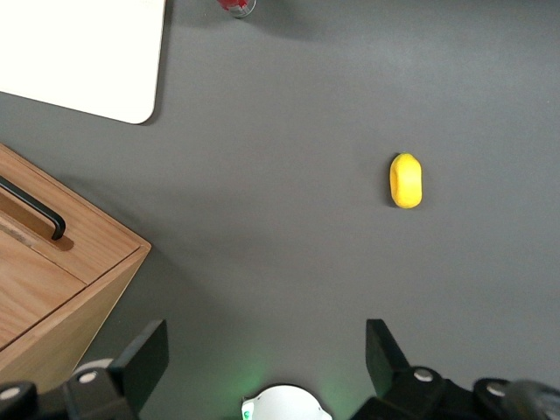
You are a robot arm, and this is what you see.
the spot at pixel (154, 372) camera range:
5.0 in.
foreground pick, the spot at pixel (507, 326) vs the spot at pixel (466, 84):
The spot at pixel (466, 84).
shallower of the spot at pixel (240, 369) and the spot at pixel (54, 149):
The spot at pixel (54, 149).
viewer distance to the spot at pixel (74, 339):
20.2 in.
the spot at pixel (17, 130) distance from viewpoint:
22.2 in.
